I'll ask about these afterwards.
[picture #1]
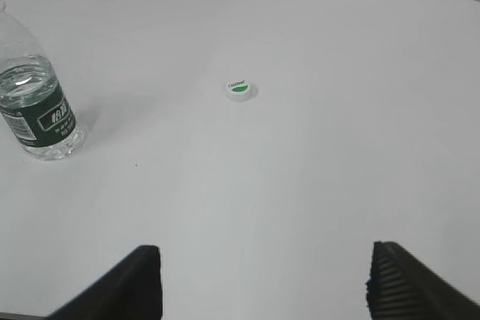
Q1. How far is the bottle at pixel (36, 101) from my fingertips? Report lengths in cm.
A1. 35.1 cm.

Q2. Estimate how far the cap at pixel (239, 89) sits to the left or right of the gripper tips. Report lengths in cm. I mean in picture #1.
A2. 2.8 cm left.

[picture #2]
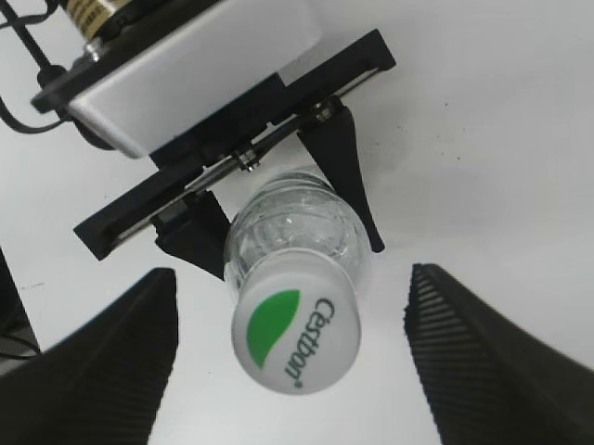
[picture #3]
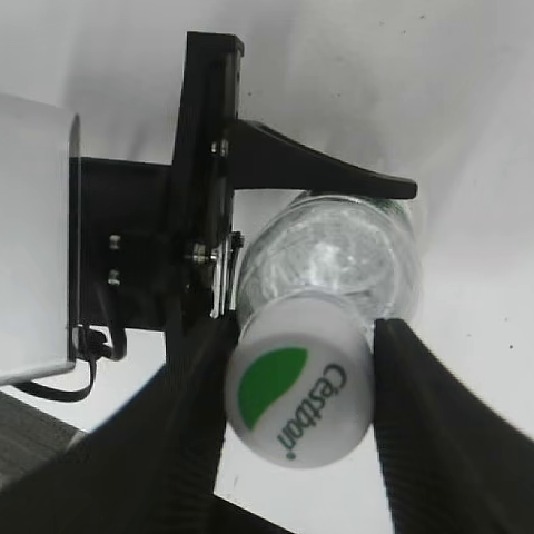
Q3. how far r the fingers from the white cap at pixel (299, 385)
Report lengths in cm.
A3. 1.7 cm.

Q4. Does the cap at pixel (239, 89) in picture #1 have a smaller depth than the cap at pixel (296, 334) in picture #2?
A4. No.

